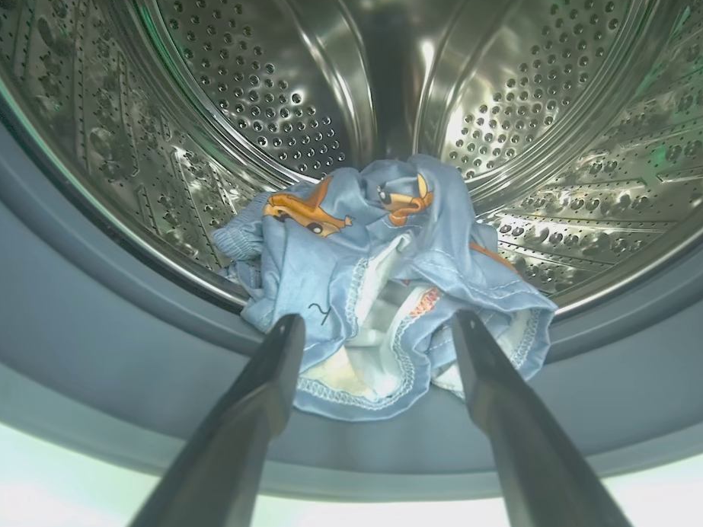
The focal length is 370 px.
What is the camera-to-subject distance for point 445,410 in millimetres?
172

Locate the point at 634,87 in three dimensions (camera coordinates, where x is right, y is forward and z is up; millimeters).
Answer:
(270, 321, 168)

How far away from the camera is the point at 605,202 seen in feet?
1.061

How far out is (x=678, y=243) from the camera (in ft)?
0.511

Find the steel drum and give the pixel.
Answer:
(267,81)

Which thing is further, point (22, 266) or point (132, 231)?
point (132, 231)

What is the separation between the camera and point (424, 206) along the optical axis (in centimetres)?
16.5

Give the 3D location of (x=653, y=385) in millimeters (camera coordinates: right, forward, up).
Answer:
(124, 141, -51)

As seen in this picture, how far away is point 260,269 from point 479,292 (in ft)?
0.364

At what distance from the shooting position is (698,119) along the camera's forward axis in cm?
26.6

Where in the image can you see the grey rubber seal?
[53,295]

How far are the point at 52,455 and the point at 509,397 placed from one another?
0.476ft

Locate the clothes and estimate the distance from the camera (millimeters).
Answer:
(373, 248), 171 millimeters

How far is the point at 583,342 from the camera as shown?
170 mm

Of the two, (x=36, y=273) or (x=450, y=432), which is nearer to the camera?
(x=36, y=273)

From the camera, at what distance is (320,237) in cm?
17.8

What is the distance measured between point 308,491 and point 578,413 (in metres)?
0.121

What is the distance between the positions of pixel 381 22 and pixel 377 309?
29.6 centimetres

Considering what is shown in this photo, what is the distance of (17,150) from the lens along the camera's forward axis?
0.124m
